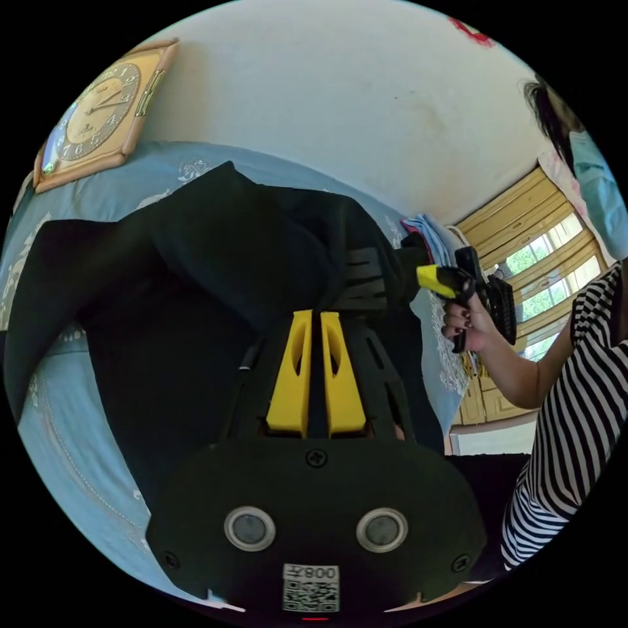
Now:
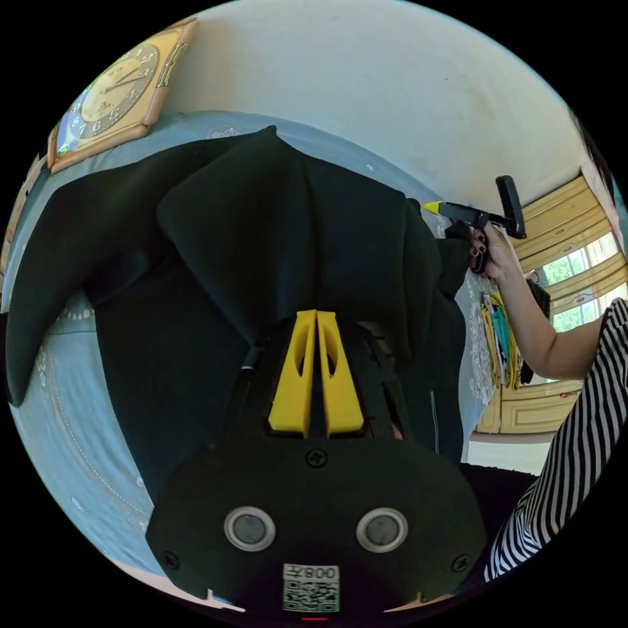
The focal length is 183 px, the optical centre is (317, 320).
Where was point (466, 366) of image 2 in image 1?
[431, 363]
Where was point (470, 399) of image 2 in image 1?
[442, 392]
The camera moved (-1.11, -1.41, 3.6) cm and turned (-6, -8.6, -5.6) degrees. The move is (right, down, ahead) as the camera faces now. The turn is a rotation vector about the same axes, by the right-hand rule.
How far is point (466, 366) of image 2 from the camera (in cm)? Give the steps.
Match in image 1: (431, 363)
Lens distortion: too large to triangulate
Estimated depth ≈ 43.9 cm
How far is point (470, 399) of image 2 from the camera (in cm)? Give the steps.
Match in image 1: (442, 392)
Lens distortion: too large to triangulate
Estimated depth ≈ 42.2 cm
